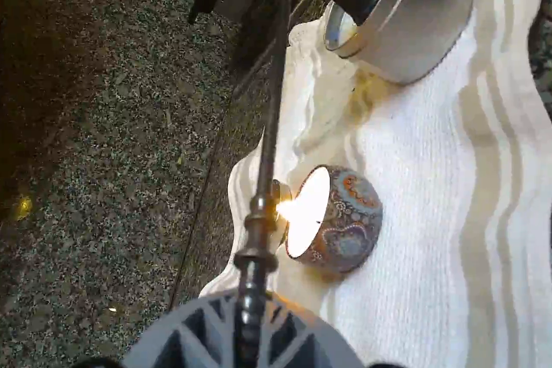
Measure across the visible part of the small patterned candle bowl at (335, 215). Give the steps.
Actual span ≈ 5.7 cm
Edge pixels: (314, 266), (347, 168)
Span in the image = √((347 - 314)² + (266 - 168)²) = 103 px
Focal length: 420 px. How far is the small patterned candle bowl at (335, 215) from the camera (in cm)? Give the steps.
Depth = focal length × actual span / span in the image = 420 × 5.7 / 103 = 23.2 cm
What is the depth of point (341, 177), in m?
0.229
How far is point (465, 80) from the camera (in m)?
0.197
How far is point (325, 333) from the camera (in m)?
0.097
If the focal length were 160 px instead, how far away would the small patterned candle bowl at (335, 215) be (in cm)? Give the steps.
Depth = focal length × actual span / span in the image = 160 × 5.7 / 103 = 8.9 cm
